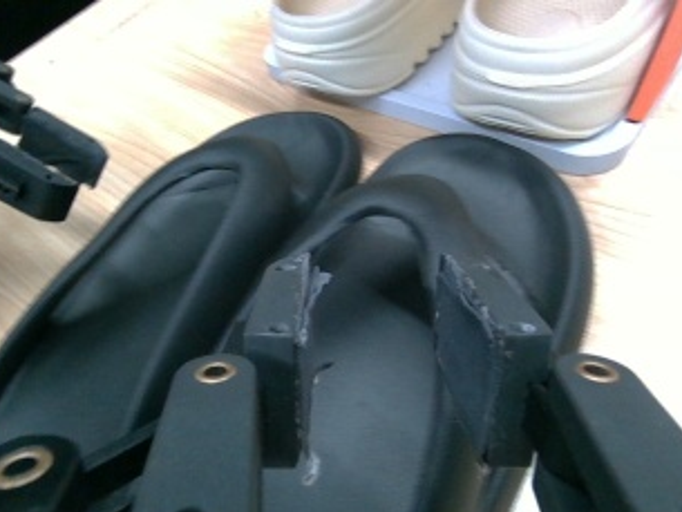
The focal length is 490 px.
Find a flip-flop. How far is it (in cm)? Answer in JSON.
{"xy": [421, 396], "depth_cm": 17.2}
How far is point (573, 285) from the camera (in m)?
0.184
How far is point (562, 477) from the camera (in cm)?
6.7
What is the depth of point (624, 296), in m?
0.195
